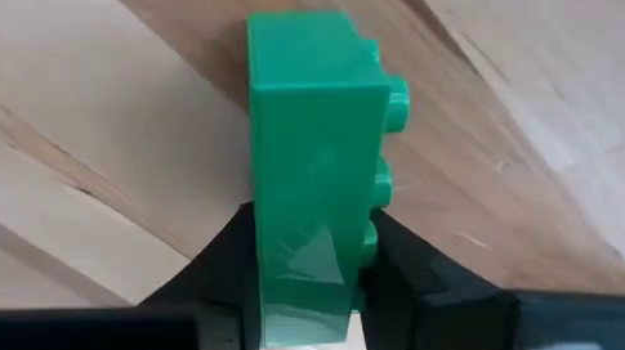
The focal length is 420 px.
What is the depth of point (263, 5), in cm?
8.5
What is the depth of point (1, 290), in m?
0.159
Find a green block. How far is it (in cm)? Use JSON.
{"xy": [327, 102], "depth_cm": 5.9}
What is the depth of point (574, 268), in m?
0.117
